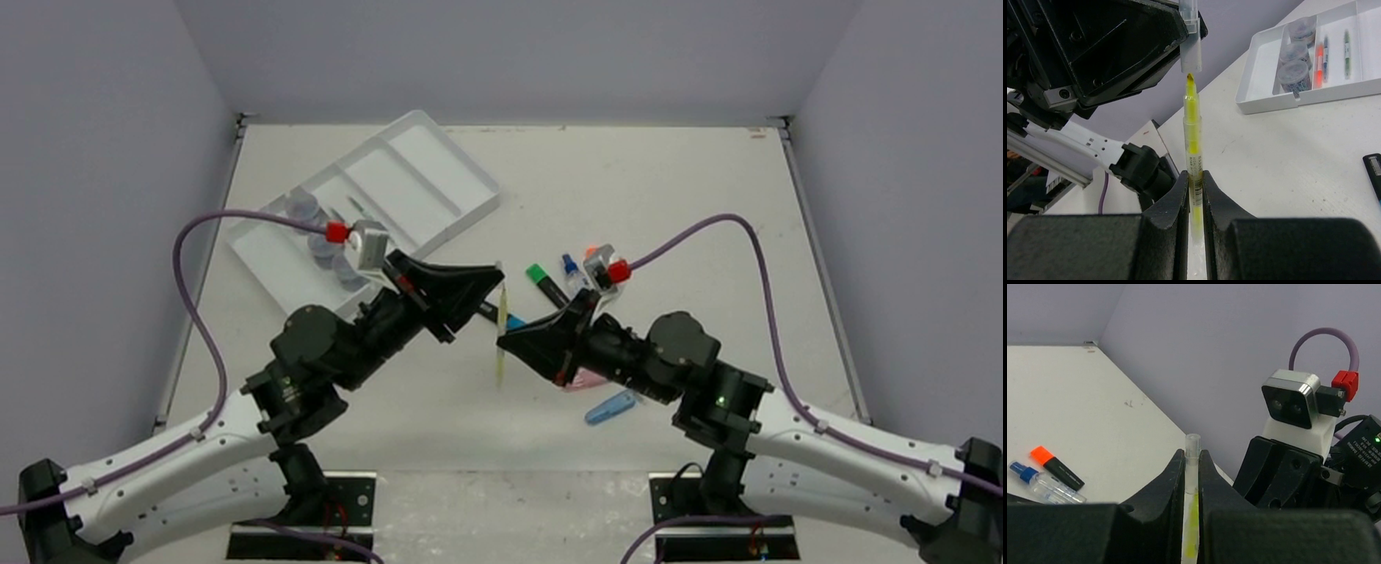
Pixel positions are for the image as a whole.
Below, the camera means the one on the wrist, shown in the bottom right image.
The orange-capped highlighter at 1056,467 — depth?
490 mm.
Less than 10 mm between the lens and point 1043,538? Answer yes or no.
No.
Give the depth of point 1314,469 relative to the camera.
197 mm.
